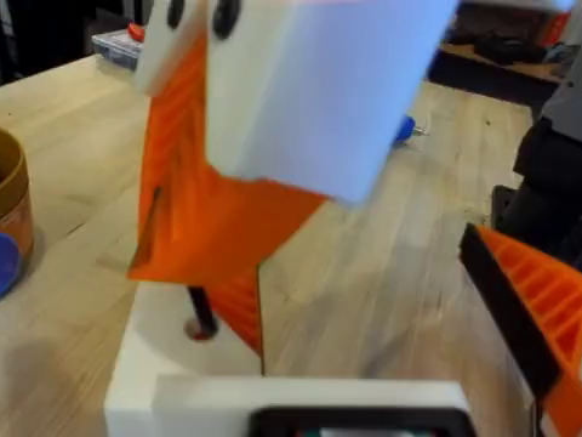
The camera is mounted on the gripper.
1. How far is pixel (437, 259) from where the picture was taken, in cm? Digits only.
46.3
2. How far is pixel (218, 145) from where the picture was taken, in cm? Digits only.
9.8
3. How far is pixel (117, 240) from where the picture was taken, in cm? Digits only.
40.2
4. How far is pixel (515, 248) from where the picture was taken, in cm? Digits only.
11.9
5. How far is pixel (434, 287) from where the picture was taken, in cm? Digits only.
42.8
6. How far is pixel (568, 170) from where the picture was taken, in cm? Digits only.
41.8
